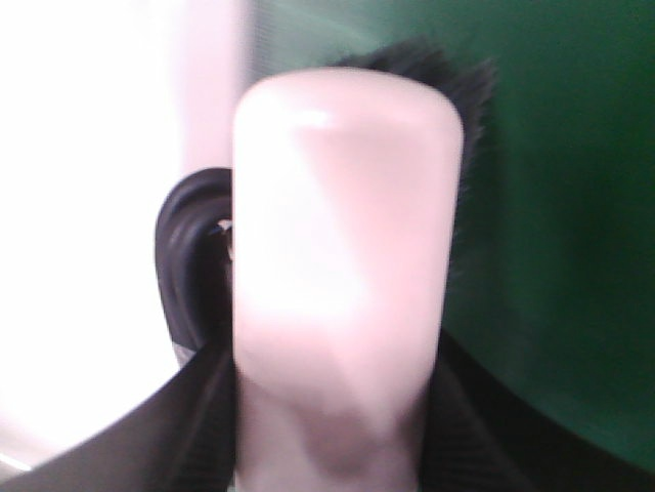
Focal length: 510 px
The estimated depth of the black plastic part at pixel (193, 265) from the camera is 123mm.
